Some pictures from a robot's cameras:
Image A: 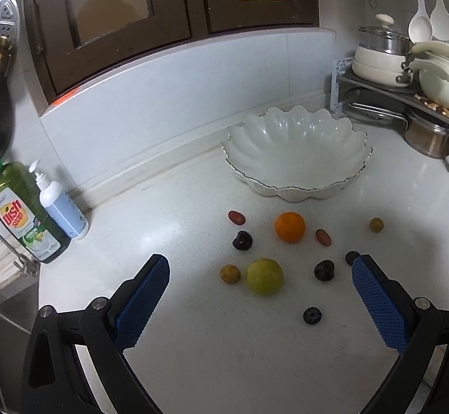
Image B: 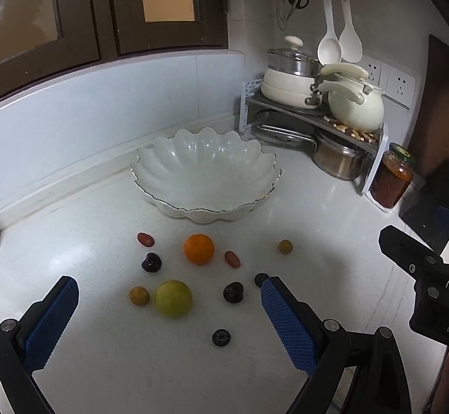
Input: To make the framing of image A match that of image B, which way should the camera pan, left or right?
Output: right
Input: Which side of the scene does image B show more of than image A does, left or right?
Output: right
